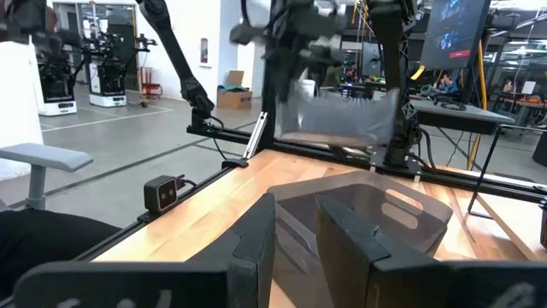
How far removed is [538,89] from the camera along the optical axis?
426.5 cm

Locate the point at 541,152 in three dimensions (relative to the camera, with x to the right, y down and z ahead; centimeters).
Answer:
(435.3, -4.4, 443.6)

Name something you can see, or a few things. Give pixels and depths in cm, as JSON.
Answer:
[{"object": "resting grey basket", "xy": [375, 213], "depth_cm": 41.8}]

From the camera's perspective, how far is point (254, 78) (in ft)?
19.059

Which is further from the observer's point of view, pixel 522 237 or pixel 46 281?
pixel 522 237

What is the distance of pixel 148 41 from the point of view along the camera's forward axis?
509.2 cm

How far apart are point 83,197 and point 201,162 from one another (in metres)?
1.169

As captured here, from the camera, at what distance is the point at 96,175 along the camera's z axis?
8.035 ft

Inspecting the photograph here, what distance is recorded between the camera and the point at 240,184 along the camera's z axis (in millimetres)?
582

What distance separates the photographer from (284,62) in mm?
415

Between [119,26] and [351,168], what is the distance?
5.398m

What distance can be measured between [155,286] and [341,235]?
0.177ft

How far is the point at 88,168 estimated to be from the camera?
2.563m

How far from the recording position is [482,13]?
88.4 cm

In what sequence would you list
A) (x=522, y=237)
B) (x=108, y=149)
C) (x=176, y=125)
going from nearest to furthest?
(x=522, y=237), (x=108, y=149), (x=176, y=125)

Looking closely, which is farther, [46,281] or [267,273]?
[267,273]

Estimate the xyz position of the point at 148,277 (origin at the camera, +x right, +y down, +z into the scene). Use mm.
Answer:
(-16, 15, 35)

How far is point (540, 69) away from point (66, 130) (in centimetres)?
686.6
